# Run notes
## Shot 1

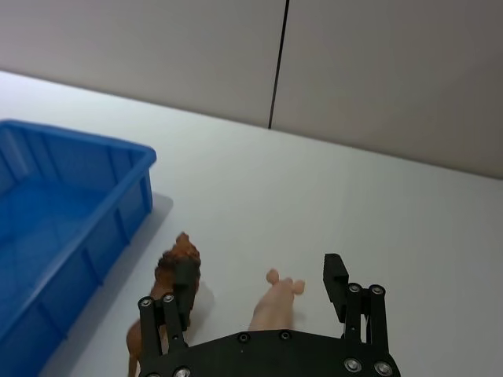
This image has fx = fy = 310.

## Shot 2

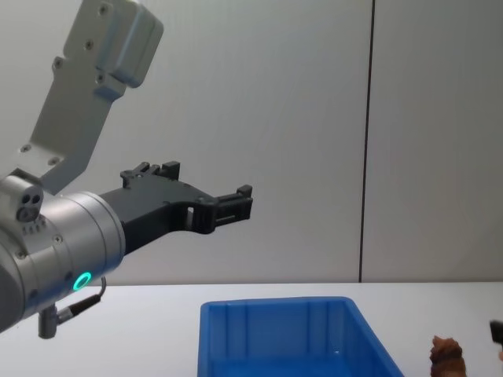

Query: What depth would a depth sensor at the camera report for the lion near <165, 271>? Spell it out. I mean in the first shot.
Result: Twenty-two centimetres
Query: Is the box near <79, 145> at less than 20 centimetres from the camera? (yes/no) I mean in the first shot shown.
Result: No
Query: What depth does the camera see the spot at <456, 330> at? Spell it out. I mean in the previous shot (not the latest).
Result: Twenty-seven centimetres
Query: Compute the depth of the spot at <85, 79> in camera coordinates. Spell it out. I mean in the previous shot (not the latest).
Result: Fifty-five centimetres
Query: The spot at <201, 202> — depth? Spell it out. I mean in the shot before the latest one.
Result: Thirty-six centimetres
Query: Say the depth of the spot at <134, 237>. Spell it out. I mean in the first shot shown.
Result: Thirty-one centimetres
